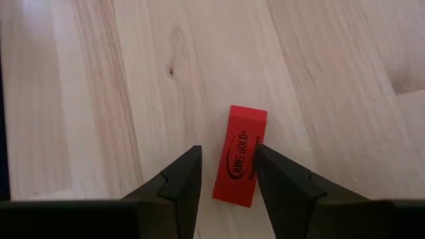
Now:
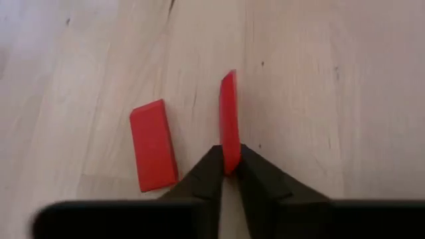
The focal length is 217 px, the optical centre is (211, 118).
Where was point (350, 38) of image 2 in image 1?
out of view
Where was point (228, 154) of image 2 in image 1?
on the gripper
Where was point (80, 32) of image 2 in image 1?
out of view
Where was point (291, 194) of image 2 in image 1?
on the gripper
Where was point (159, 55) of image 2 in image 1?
out of view
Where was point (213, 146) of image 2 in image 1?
on the gripper
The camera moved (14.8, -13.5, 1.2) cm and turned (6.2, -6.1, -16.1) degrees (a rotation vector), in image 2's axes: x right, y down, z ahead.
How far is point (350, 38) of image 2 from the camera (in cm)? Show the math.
In image 1: out of view, so can't triangulate
Depth by eye: about 11.1 cm
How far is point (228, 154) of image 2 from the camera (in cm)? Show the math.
In image 1: it moves with the camera, so can't triangulate
Depth by eye: about 8.8 cm
